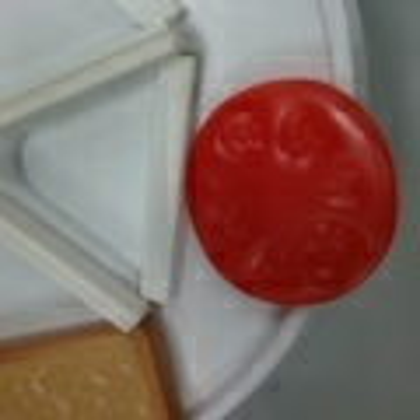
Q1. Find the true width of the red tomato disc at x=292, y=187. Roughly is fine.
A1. Around 6 cm.

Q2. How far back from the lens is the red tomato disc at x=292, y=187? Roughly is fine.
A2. Around 16 cm.

